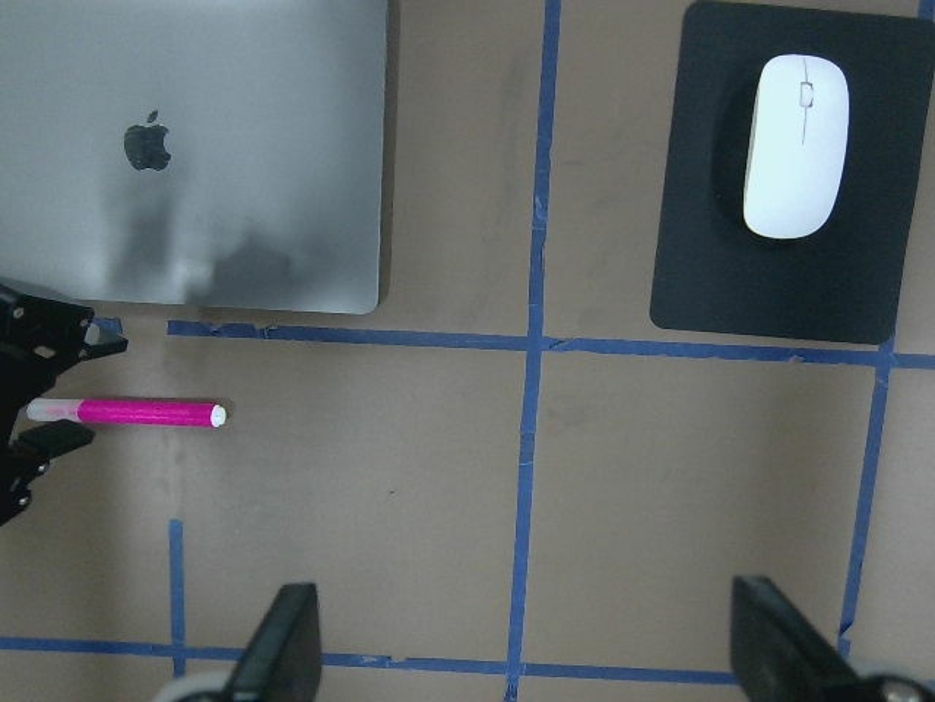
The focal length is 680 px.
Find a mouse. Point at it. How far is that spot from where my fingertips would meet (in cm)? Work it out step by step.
Where the fingertips would meet: at (520, 595), depth: about 16.0 cm
Mouse: at (796, 152), depth: about 41.9 cm
Ahead = object depth - fingertip depth = 41.9 - 16.0 = 25.9 cm
Right of the fingertips: about 19.0 cm
Down from the fingertips: about -18.0 cm
Distance = sqrt(ahead^2 + right^2 + down^2) = sqrt(25.9^2 + 19.0^2 + (-18.0)^2) = 36.8 cm
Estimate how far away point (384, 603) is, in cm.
49.0
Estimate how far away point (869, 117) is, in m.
0.437
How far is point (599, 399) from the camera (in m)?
0.466
